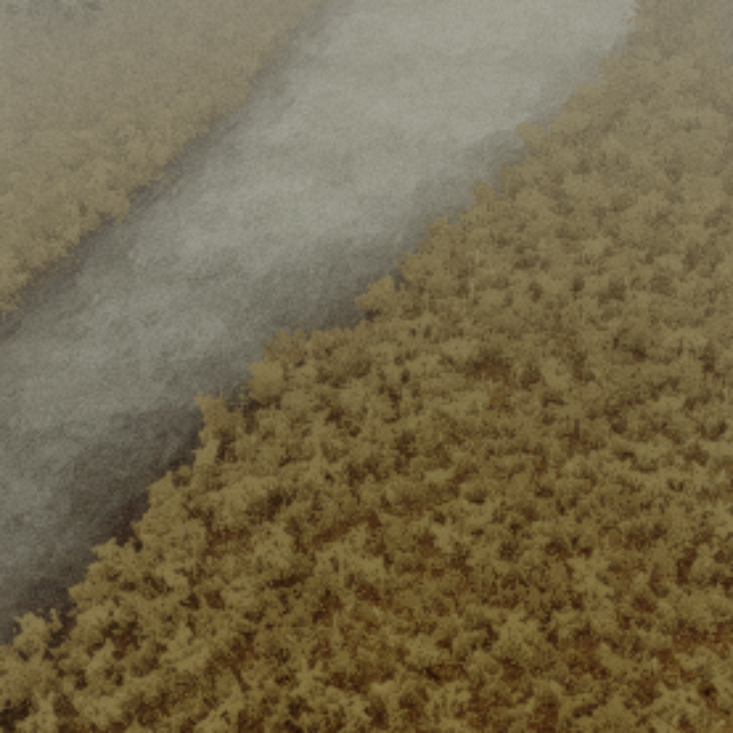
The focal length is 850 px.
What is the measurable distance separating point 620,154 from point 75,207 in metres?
11.9

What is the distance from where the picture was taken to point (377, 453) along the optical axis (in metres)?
12.6

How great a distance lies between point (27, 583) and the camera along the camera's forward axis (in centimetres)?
1177

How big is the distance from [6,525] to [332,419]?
17.4 ft

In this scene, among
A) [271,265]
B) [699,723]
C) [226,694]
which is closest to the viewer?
[699,723]

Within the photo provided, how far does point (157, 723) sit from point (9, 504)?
15.8 feet

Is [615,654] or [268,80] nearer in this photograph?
[615,654]

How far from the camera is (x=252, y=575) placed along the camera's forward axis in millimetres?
11069

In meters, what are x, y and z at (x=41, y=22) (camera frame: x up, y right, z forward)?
(11.37, -10.88, 27.80)

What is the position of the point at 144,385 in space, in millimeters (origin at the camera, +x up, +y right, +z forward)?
(-345, -3984, 14770)

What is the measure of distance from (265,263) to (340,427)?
202 inches

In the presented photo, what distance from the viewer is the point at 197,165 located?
809 inches

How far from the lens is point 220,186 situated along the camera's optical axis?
64.8 feet

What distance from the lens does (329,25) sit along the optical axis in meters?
26.3

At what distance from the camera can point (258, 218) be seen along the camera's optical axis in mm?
18537

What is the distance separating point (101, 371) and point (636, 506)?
9.37m

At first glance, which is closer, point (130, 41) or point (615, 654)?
point (615, 654)

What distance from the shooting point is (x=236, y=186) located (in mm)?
19668

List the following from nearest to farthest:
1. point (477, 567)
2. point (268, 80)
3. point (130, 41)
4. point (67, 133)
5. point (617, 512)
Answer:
point (477, 567) → point (617, 512) → point (67, 133) → point (268, 80) → point (130, 41)

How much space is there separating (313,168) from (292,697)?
13.2 m

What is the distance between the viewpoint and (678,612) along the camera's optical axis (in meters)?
10.3

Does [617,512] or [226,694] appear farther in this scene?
[617,512]

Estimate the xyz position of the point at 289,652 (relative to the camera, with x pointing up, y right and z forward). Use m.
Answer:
(-3.59, -0.99, 10.45)
